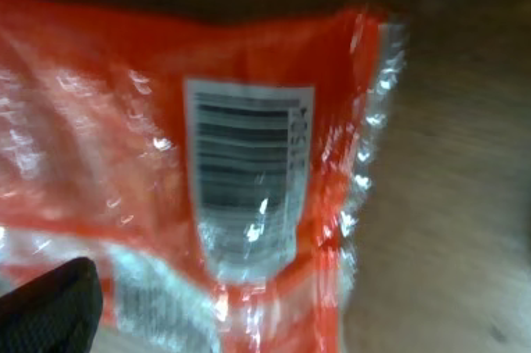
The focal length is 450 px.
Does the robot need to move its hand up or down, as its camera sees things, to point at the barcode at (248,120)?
Up.
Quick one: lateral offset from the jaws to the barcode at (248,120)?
1.4 centimetres left.
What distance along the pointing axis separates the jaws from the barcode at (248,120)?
1.2 centimetres.
